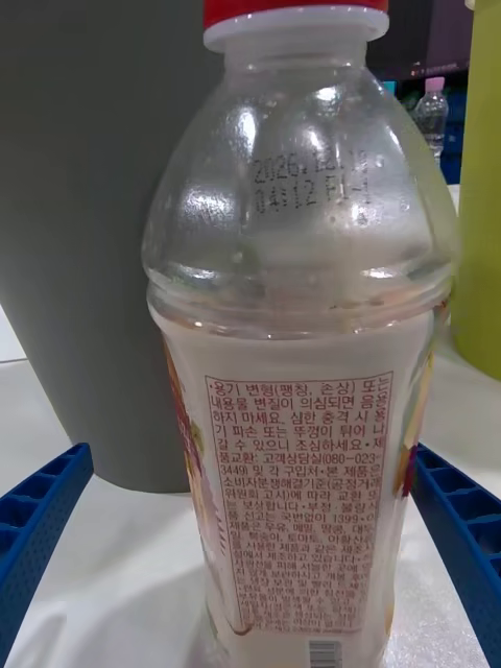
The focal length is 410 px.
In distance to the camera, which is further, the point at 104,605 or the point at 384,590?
the point at 104,605

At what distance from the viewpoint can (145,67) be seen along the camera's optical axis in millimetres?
113

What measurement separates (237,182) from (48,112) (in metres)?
0.084

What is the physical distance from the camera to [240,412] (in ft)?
0.256

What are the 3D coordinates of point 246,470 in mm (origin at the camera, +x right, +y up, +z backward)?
(0, -28, -85)

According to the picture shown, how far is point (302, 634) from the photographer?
112 mm

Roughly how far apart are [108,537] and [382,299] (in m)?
0.186

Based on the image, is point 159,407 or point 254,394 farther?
point 159,407

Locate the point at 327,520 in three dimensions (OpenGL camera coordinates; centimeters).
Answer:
(1.7, -4.0, -9.0)

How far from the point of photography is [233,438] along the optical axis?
0.082 meters

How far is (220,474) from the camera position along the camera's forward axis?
0.089 metres

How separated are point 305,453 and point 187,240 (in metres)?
0.046

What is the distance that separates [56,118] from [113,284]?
5.4cm

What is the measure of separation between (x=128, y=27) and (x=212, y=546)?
140 mm

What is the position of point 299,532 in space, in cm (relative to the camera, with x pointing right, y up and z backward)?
(1.1, -4.5, -9.3)

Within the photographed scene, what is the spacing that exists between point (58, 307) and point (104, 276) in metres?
0.027

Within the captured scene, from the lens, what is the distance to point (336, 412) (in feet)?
0.246

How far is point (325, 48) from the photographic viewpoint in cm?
6.6

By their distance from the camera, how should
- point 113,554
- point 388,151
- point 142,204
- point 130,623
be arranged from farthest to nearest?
point 113,554 > point 130,623 > point 142,204 > point 388,151

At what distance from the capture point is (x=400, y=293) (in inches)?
2.64

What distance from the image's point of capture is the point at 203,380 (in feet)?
0.257

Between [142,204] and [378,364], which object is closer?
[378,364]

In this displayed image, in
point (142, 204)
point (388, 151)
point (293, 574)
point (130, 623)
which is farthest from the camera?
point (130, 623)
